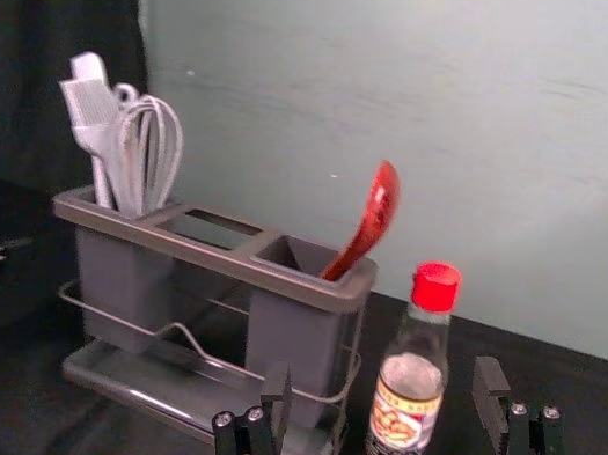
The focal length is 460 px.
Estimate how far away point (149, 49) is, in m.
0.906
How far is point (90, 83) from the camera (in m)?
0.309
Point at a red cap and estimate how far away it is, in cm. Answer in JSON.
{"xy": [438, 280], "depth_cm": 27.9}
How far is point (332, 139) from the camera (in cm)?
85.3
